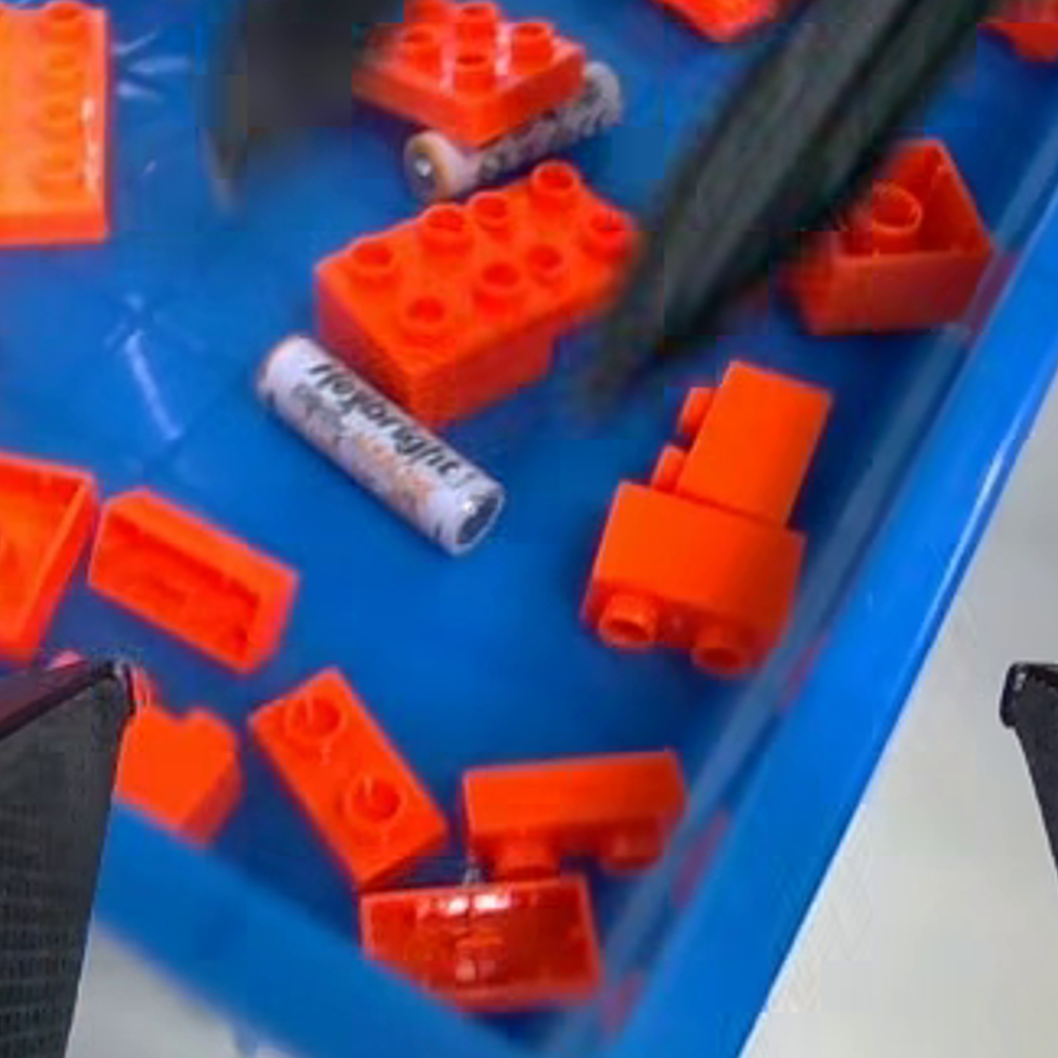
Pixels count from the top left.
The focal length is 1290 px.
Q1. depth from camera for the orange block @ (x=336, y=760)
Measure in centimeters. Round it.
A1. 18 centimeters

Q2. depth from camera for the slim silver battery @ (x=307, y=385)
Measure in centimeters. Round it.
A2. 21 centimeters

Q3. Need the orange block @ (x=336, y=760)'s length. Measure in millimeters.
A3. 29 millimeters

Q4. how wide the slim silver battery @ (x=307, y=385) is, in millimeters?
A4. 14 millimeters

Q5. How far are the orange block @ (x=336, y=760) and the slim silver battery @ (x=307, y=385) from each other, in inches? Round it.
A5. 3 inches

